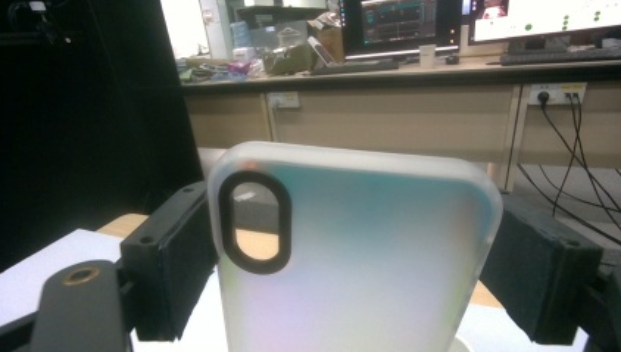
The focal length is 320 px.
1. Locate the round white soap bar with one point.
I can't find the round white soap bar in this picture.
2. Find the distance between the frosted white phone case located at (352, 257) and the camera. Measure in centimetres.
8.2 cm
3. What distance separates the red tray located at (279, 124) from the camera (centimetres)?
I can't spot any red tray.
